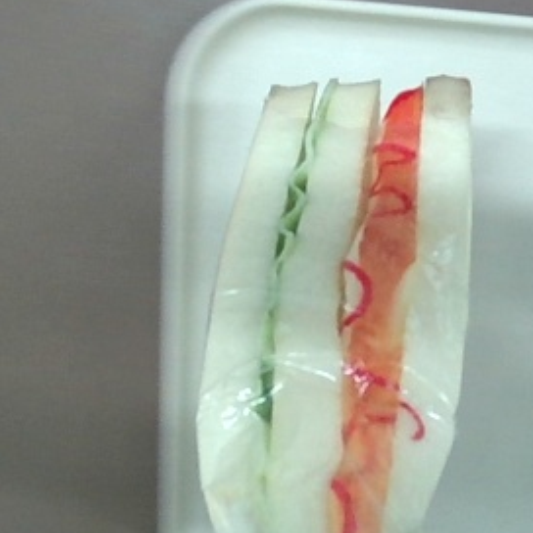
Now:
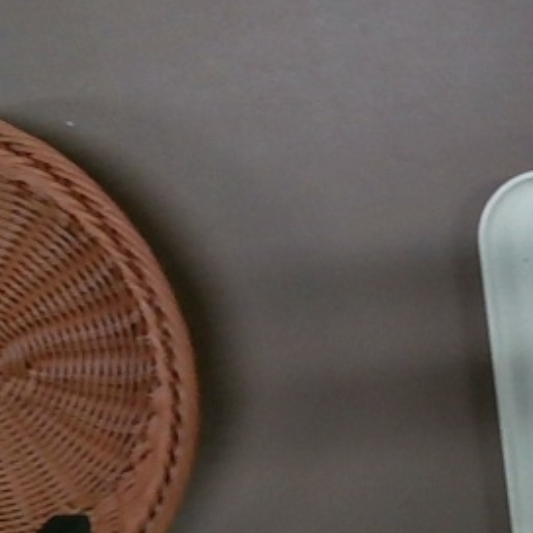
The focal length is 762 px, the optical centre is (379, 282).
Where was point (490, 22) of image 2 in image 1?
out of view
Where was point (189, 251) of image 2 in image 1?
out of view
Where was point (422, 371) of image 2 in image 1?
[67, 295]
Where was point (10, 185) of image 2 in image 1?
out of view
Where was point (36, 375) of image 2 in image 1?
out of view
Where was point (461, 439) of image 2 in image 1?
[114, 413]
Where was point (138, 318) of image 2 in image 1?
out of view
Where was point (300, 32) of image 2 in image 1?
out of view
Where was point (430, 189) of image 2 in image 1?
out of view
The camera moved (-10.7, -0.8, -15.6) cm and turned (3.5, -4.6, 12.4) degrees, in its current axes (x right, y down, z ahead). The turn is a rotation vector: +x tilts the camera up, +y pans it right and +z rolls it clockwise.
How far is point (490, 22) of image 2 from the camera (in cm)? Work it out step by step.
Same point in image 1: out of view, so can't triangulate
Estimated depth: about 39.1 cm
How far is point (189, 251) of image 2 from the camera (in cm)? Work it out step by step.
Same point in image 1: out of view, so can't triangulate
Estimated depth: about 42.4 cm
